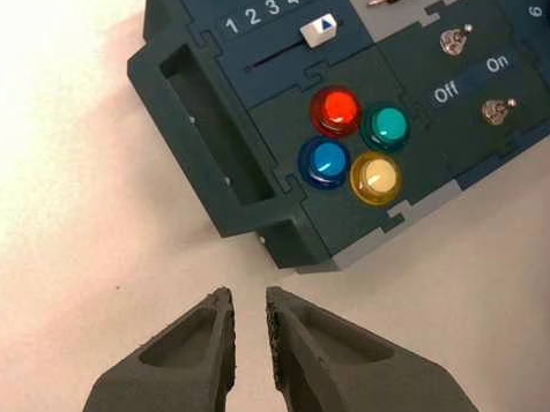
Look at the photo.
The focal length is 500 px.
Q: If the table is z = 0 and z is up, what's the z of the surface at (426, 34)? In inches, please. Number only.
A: 3.4
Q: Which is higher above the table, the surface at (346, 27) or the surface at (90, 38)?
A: surface at (346, 27)
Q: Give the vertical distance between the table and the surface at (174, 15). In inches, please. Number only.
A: 3.4
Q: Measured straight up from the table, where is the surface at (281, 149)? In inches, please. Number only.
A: 3.4
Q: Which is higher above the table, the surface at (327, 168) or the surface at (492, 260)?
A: surface at (327, 168)
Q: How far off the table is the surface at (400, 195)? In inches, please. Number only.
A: 3.4
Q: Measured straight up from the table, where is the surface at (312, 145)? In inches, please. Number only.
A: 3.5
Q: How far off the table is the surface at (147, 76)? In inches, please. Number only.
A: 3.4
